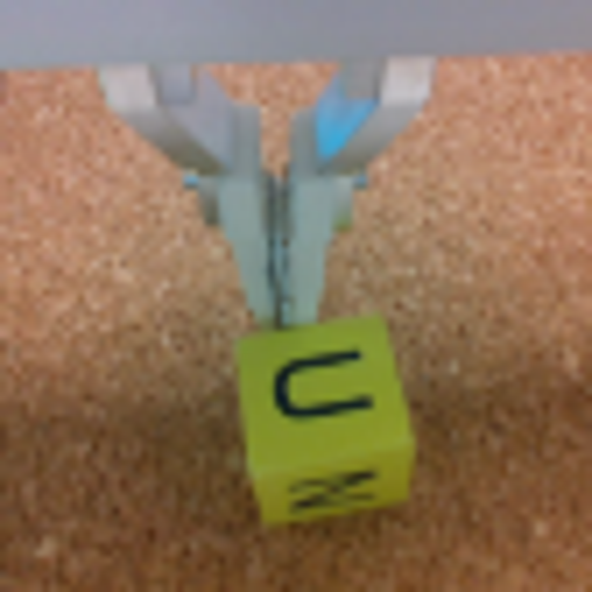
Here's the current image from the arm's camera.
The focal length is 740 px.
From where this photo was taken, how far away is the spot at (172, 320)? Roughly 21cm
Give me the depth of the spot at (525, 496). Roughly 18cm
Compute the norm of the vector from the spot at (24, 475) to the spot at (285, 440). Roughly 8cm
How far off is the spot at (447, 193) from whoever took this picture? Roughly 24cm
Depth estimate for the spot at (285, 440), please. Roughly 15cm
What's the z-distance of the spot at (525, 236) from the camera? Roughly 23cm
